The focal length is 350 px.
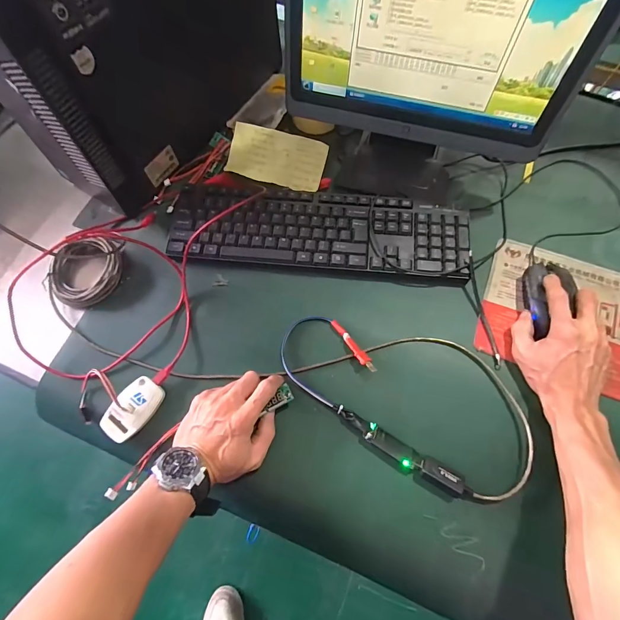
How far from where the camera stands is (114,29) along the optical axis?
0.387 m

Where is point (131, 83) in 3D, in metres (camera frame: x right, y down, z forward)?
(-0.220, -0.279, 0.437)

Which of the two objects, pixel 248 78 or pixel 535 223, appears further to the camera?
pixel 248 78

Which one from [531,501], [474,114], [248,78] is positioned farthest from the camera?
[248,78]

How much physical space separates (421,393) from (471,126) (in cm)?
35.2

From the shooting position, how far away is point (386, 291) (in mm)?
480

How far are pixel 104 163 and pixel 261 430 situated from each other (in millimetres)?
397

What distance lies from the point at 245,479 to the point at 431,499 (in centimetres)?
21.4

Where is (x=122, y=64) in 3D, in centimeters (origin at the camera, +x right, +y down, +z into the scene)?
(-22.0, -28.7, 41.5)

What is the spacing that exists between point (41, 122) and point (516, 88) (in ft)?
1.849

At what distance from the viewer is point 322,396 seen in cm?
43.9

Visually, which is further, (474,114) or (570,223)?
(570,223)

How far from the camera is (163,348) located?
0.476m

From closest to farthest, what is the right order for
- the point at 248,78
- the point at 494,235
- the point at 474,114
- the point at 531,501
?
the point at 531,501 → the point at 474,114 → the point at 494,235 → the point at 248,78

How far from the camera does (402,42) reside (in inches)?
16.09

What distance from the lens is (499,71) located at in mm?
406

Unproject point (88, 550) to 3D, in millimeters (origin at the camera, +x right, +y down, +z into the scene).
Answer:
(-165, 180, 264)

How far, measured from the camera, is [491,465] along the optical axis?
1.322ft

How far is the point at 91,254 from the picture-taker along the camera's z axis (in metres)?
0.543

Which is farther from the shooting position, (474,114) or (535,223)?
(535,223)

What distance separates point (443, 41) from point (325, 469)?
50.4 centimetres

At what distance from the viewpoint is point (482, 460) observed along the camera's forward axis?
0.406 m

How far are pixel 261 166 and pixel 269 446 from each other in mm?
417
